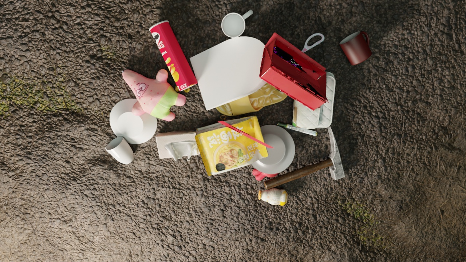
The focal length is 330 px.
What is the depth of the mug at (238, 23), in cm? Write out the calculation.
Endpoints: (224, 34), (252, 10)
True size: about 11.7 cm
Size in the image = sqrt((252 - 224)^2 + (34 - 10)^2) = 37 px
Depth = focal length * true size / size in the image = 330 * 11.7 / 37 = 104.4 cm
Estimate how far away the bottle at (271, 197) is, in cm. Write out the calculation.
Endpoints: (258, 195), (287, 197)
True size: about 11.3 cm
Size in the image = sqrt((287 - 258)^2 + (197 - 195)^2) = 29 px
Depth = focal length * true size / size in the image = 330 * 11.3 / 29 = 128.6 cm
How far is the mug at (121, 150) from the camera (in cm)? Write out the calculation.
Endpoints: (111, 140), (132, 161)
True size: about 10.8 cm
Size in the image = sqrt((132 - 111)^2 + (161 - 140)^2) = 30 px
Depth = focal length * true size / size in the image = 330 * 10.8 / 30 = 118.8 cm
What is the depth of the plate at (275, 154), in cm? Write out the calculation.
Endpoints: (279, 126), (267, 173)
True size: about 17.6 cm
Size in the image = sqrt((279 - 267)^2 + (173 - 126)^2) = 49 px
Depth = focal length * true size / size in the image = 330 * 17.6 / 49 = 118.5 cm
